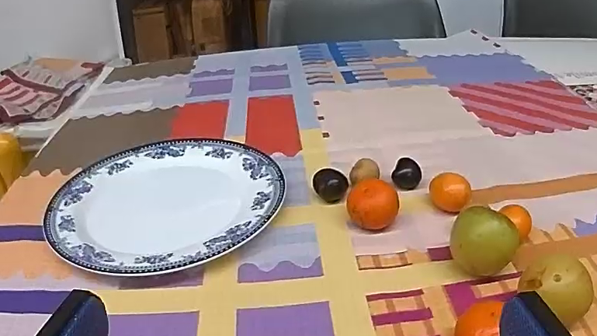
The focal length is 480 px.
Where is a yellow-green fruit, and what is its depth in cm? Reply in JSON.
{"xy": [484, 236], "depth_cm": 29.6}
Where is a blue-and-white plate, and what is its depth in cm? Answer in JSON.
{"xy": [168, 204], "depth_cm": 41.4}
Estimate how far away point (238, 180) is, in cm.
44.0
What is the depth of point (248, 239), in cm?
34.7
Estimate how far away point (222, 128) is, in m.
0.56
